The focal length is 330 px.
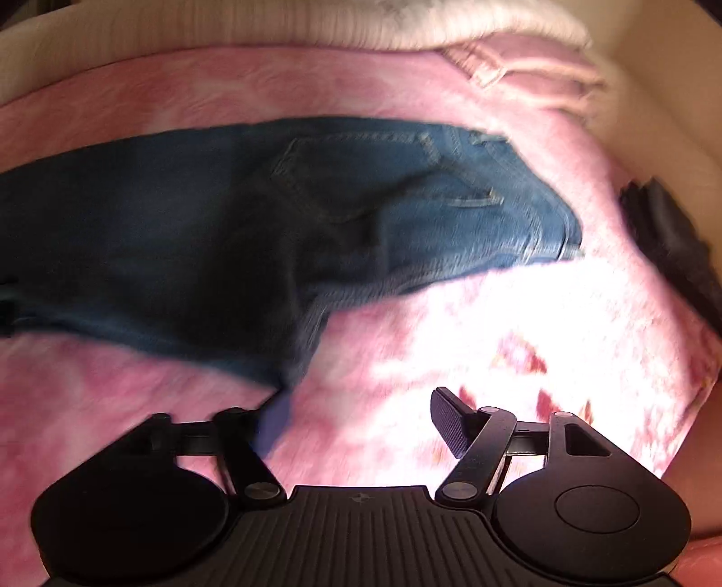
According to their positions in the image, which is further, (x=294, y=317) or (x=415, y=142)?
(x=415, y=142)

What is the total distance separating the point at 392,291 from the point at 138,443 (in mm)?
168

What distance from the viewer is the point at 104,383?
147 mm

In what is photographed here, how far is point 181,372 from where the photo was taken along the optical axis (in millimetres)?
161

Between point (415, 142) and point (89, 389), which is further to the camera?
point (415, 142)

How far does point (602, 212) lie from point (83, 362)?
602mm

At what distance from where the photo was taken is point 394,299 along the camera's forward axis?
208 mm

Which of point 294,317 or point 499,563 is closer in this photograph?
point 499,563

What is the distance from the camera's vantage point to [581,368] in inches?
8.63

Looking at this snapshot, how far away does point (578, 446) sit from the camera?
0.07 metres

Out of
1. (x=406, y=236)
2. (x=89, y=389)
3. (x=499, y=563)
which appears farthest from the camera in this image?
(x=406, y=236)

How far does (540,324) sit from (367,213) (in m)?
0.15

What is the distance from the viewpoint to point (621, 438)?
19.7 cm

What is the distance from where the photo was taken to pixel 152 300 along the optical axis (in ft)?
0.56

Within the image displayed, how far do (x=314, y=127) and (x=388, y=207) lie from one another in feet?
0.45

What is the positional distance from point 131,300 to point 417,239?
0.19 m

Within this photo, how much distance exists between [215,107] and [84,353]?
33.6 cm

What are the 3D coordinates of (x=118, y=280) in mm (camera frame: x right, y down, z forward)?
(-149, -23, 173)

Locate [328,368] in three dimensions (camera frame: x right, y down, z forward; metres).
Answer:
(-0.014, 0.027, 0.178)

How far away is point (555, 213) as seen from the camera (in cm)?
25.9

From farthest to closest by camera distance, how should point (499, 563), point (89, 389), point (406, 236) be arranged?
point (406, 236), point (89, 389), point (499, 563)

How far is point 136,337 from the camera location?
0.524ft

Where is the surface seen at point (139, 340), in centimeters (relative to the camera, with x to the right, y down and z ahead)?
(-12.0, 1.2, 16.0)
